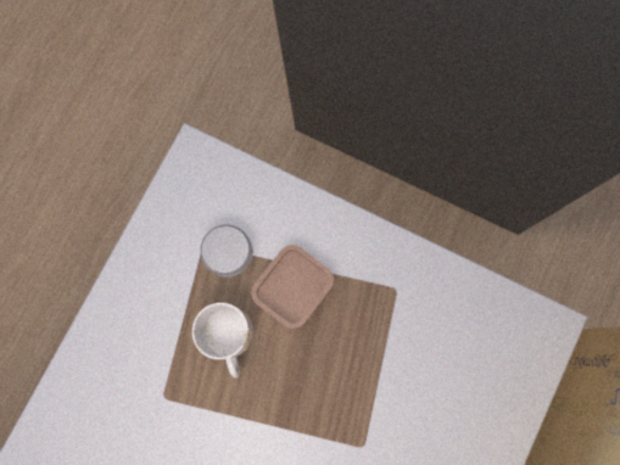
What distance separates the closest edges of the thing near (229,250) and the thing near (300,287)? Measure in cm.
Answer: 3.0cm
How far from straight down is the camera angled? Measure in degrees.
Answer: 10 degrees
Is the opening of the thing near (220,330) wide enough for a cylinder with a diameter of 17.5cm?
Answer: no
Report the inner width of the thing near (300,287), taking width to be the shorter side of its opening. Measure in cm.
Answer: 8.8cm
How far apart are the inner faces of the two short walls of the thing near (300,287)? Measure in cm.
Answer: 10.1cm
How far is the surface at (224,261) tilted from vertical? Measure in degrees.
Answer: 90 degrees
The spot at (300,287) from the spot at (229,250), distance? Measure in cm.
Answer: 13.3cm
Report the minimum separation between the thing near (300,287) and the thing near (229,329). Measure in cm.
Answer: 2.4cm
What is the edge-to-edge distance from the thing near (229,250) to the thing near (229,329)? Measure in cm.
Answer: 5.0cm
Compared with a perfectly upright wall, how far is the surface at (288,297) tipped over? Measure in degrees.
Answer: 90 degrees
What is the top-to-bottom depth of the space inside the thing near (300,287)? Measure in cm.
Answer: 1.8cm
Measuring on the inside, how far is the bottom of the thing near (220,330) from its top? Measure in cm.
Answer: 7.8cm
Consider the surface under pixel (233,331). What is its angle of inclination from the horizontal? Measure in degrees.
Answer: 0 degrees
